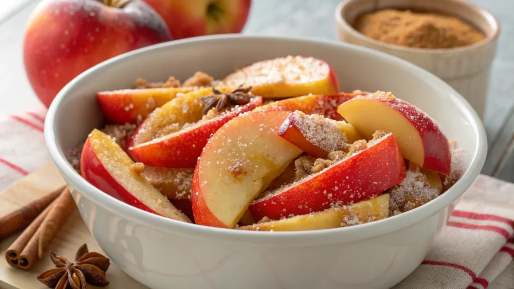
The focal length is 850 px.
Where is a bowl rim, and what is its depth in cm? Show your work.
Pixel: (263, 235)
Edges: (50, 155), (479, 167)
Size in the image = √((479 - 50)² + (167 - 155)²) = 429 px
True size ≈ 16.8 cm
Distance = focal length · true size / size in the image = 850 · 16.8 / 429 = 33.3 cm
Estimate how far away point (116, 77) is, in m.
0.438
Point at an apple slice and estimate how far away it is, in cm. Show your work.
Pixel: (338, 183)
Edges: (254, 215), (402, 158)
Size in the image = √((402 - 254)² + (215 - 158)²) = 159 px
True size ≈ 6.3 cm
Distance = focal length · true size / size in the image = 850 · 6.3 / 159 = 33.7 cm
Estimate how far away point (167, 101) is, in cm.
41.4
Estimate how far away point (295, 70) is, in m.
0.435
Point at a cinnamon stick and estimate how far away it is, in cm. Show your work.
Pixel: (46, 230)
Edges: (21, 268), (70, 193)
Size in the image = √((70 - 21)² + (268 - 193)²) = 90 px
True size ≈ 4.2 cm
Distance = focal length · true size / size in the image = 850 · 4.2 / 90 = 39.7 cm
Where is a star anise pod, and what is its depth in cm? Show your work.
Pixel: (226, 99)
Edges: (205, 104), (251, 88)
Size in the image = √((251 - 205)² + (104 - 88)²) = 49 px
True size ≈ 2.3 cm
Distance = focal length · true size / size in the image = 850 · 2.3 / 49 = 39.9 cm
